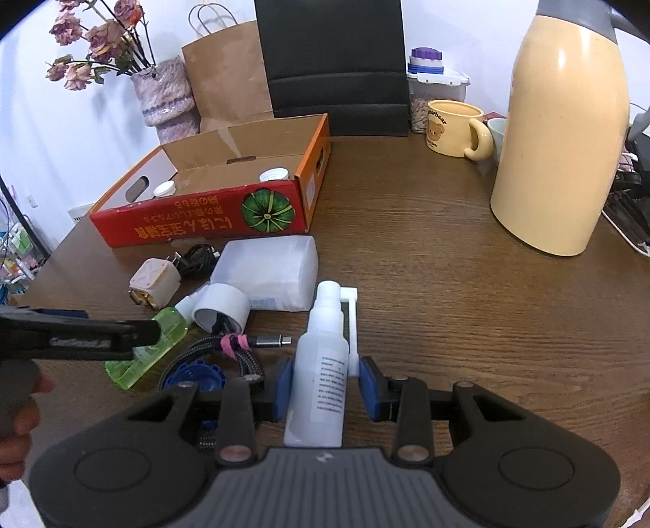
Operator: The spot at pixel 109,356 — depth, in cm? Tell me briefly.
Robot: Maybe 14.4 cm.
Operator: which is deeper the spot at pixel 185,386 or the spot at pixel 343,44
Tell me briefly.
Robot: The spot at pixel 343,44 is the farther one.
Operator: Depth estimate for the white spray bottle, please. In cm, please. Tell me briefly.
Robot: Approximately 13.1 cm.
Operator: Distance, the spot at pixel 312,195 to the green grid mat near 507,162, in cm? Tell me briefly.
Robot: No green grid mat in view, so I can't say.
